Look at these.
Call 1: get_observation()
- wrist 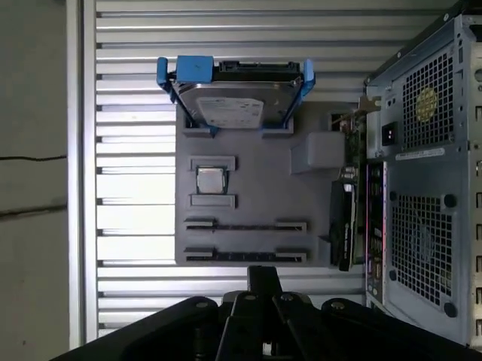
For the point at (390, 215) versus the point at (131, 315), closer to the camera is the point at (390, 215).
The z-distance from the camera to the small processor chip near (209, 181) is 35.8 cm.
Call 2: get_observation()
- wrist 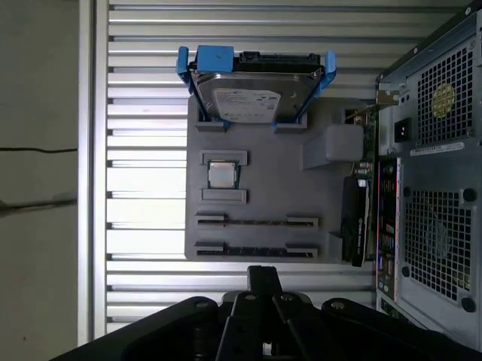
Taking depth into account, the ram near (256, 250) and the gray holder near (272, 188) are 7.9 cm apart.
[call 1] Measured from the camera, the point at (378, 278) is 33.0 cm away.
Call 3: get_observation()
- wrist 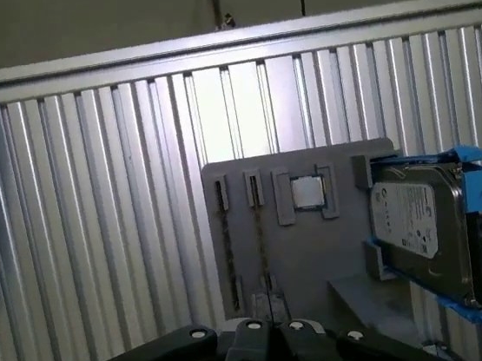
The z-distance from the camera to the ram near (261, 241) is 36.4 cm.
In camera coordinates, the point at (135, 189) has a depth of 37.3 cm.
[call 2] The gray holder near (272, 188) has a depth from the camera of 36.5 cm.
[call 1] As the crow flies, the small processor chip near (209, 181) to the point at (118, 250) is 14.7 cm.
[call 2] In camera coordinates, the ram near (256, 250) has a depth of 36.4 cm.
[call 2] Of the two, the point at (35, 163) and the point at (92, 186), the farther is the point at (35, 163).
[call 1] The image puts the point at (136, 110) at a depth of 37.4 cm.
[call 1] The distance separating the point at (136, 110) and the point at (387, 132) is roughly 30.4 cm.
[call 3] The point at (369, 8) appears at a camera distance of 36.5 cm.
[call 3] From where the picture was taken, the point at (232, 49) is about 36.8 cm away.
